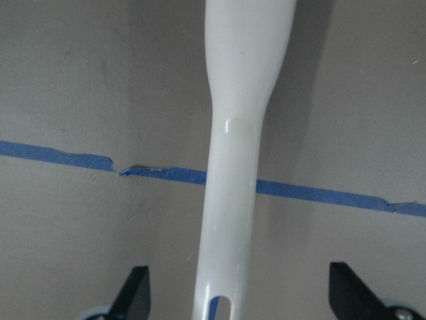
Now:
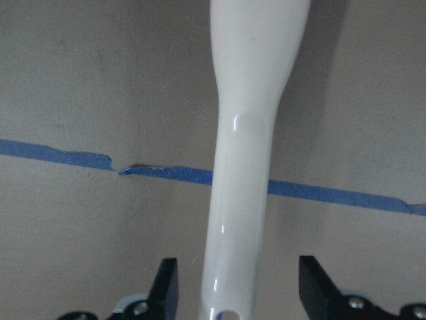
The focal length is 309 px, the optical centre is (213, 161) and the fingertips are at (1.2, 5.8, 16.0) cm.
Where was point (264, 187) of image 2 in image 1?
[253, 187]
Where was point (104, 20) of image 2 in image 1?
[107, 33]
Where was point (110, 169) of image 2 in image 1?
[111, 170]
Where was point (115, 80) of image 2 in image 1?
[117, 87]
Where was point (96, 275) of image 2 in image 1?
[97, 271]
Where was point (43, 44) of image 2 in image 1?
[51, 54]
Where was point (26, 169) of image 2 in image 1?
[32, 170]
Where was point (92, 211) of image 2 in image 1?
[93, 210]
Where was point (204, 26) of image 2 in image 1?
[199, 39]
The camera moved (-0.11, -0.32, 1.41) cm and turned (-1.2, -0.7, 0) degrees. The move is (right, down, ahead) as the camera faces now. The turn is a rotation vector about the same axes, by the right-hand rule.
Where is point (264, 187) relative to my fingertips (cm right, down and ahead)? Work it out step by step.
In image 1: (253, 187)
Lens distortion: small
Without the rotation = (253, 187) rotated by (1.2, 0.7, 0) degrees = (257, 181)
Disparity in x = 257 - 264 = -7 px, too small to triangulate
Depth by eye ≈ 14.3 cm
Right of the camera = (x - centre x) × depth / focal length = (264 - 213) × 14.3 / 309 = 2.4 cm
Down from the camera = (y - centre y) × depth / focal length = (187 - 161) × 14.3 / 309 = 1.2 cm
Offset = (right, down, depth) - fingertips = (2.4, 1.2, 14.3) - (1.2, 5.8, 16.0) = (1.2, -4.6, -1.7) cm
Is that point where the fingertips would close? no
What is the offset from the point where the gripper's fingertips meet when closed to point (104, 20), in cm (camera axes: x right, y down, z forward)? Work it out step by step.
In image 1: (107, 33)
Lens distortion: small
Without the rotation = (107, 33) rotated by (1.2, 0.7, 0) degrees = (110, 26)
Disparity in x = 110 - 104 = 6 px, too small to triangulate
Depth by eye ≈ 16.2 cm
Right of the camera = (x - centre x) × depth / focal length = (104 - 213) × 16.2 / 309 = -5.7 cm
Down from the camera = (y - centre y) × depth / focal length = (20 - 161) × 16.2 / 309 = -7.4 cm
Offset = (right, down, depth) - fingertips = (-5.7, -7.4, 16.2) - (1.2, 5.8, 16.0) = (-6.9, -13.2, 0.2) cm
Is that point where the fingertips would close? no
